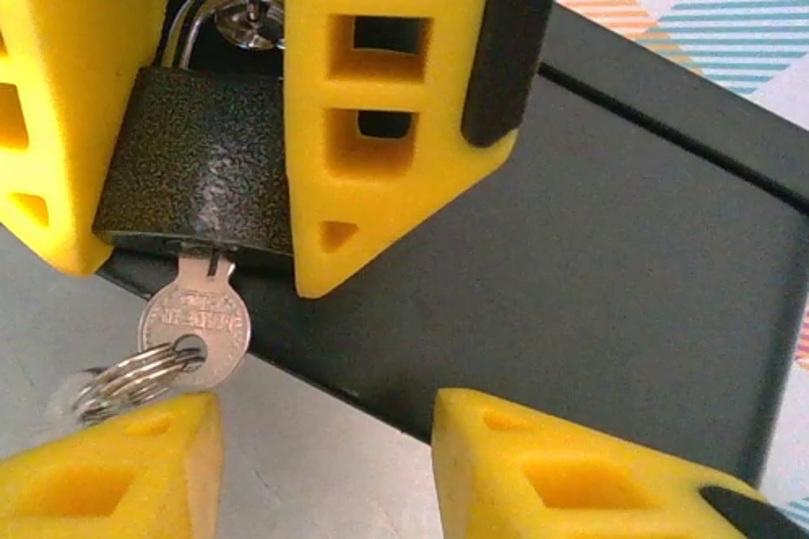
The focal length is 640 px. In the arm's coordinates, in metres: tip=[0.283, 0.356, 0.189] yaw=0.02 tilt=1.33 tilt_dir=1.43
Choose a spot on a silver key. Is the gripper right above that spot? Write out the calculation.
Silver key: at (200, 307)
Going straight down, the gripper lands: below the image
Offset right in the image ≈ -0.023 m
Offset up in the image ≈ 0.010 m
Image right, in the arm's axes = (cos(yaw), sin(yaw)) = (cos(0.02), sin(0.02)) = (1.000, 0.020)
Image up, in the arm's axes = (-sin(yaw), cos(yaw)) = (-0.020, 1.000)
Move = offset right × image right + offset up × image up = -0.023 × (1.000, 0.020) + 0.010 × (-0.020, 1.000) = (-0.023, 0.010) m
New position = tip + move = (0.283, 0.356) + (-0.023, 0.010) = (0.260, 0.366) m
Length of the move = √((-0.023)² + 0.010²) = 0.025 m
Lined up (within 0.02 m)? 0.025 ≥ 0.02, so no
